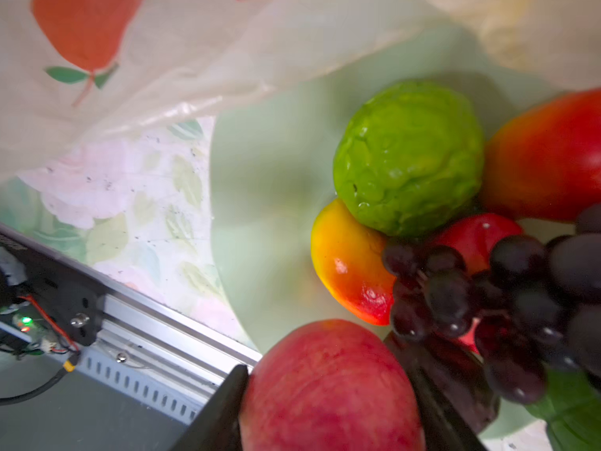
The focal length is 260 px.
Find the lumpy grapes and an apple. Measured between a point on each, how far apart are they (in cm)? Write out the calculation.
Lumpy grapes: at (596, 289), depth ≈ 7.1 cm
Apple: at (326, 387), depth ≈ 7.2 cm
Difference across the image ≈ 7.7 cm
Depth difference = 7.2 - 7.1 = 0.1 cm
Total distance = sqrt(difference across the image^2 + depth difference^2) = sqrt(7.7^2 + 0.1^2) = 7.7 cm
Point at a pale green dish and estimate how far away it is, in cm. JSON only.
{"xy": [269, 174], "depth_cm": 13.9}
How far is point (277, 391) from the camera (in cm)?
7.4
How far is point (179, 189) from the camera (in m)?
0.20
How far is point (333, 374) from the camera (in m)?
0.07
